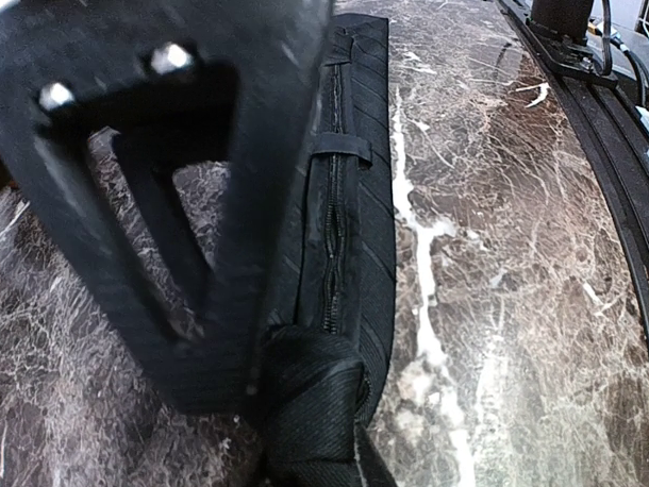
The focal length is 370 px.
- The surface at [423, 276] or the surface at [349, 66]: which one is nearer the camera?
- The surface at [423, 276]
- Can you tell how far the surface at [219, 136] is from the camera?
- 4.0 inches
- Order the surface at [464, 261] and the surface at [514, 427] by distance to the camera: which is closest?
- The surface at [514, 427]
